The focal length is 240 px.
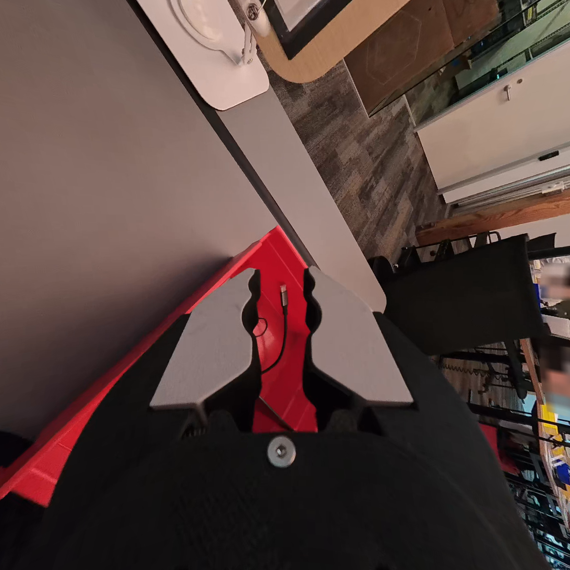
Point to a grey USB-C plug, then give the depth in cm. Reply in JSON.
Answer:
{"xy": [283, 294], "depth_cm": 33.4}

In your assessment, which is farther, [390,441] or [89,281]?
[89,281]

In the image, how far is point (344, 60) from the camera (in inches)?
82.23

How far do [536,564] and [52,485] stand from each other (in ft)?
0.891

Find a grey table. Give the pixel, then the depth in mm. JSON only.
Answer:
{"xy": [108, 184], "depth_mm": 259}

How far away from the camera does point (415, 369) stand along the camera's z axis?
72mm

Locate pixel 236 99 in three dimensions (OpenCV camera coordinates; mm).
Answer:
(-77, -294, 379)

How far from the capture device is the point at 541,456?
262.6cm

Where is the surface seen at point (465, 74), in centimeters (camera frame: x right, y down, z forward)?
(343.6, -401.9, 455.6)

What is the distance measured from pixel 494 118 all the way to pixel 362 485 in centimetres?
414.5

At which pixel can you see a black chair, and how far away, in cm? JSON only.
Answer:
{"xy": [462, 292], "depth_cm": 72.4}

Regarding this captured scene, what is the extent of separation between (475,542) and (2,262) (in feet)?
1.059

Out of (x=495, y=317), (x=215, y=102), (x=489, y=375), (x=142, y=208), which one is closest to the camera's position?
(x=142, y=208)

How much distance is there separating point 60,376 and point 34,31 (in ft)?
1.085

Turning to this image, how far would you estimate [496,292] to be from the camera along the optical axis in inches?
27.54

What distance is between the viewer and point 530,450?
9.293 feet

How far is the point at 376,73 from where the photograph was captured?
6.714ft

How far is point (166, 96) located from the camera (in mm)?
310

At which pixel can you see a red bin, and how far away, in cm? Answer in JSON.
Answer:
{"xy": [278, 253], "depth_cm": 30.2}

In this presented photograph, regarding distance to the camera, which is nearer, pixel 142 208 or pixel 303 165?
pixel 142 208

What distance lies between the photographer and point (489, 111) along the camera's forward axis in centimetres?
276.2
